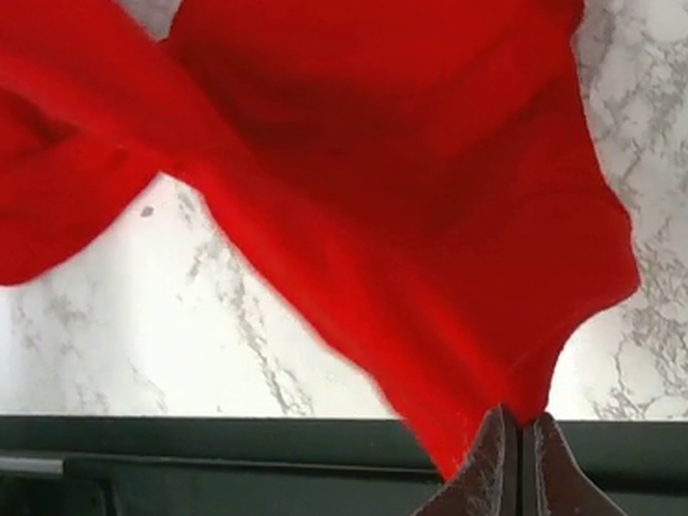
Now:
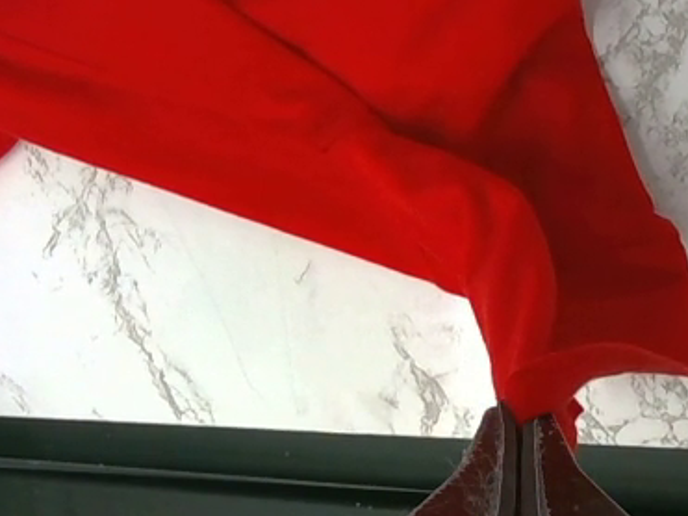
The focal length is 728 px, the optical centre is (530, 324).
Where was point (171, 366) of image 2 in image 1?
[281, 368]
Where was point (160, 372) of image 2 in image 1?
[272, 373]
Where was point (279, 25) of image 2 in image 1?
[373, 89]
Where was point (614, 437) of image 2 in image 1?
[644, 413]
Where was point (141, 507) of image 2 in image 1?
[252, 491]
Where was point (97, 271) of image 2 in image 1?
[227, 292]
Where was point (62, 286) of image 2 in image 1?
[198, 305]
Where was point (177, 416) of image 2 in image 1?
[283, 410]
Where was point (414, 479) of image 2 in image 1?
hidden
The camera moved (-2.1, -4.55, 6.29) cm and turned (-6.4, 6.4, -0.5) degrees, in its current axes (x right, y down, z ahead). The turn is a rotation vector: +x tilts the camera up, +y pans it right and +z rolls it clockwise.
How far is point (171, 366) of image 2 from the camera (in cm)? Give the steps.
Same point in image 1: (281, 368)
Lens distortion: small
Without the rotation = (281, 368) rotated by (6.4, -6.4, 0.5) degrees = (186, 284)
Disparity in y = 284 - 366 = -82 px
Pixels from centre = 284 - 324 = -40 px
Depth = (focal length * move down - pixels from centre * move ahead) / disparity = (728 * (-4.55) - (-40) * 6.29) / (-82) = (-3312.4 - (-251.6)) / (-82) = -3060.8 / (-82) = 37.3 cm
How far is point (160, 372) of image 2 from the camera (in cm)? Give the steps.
Same point in image 1: (272, 373)
Lens distortion: small
Without the rotation = (272, 373) rotated by (6.4, -6.4, 0.5) degrees = (176, 289)
Disparity in y = 289 - 372 = -83 px
Pixels from centre = 289 - 324 = -35 px
Depth = (focal length * move down - pixels from centre * move ahead) / disparity = (728 * (-4.55) - (-35) * 6.29) / (-83) = (-3312.4 - (-220.15)) / (-83) = -3092.25 / (-83) = 37.3 cm
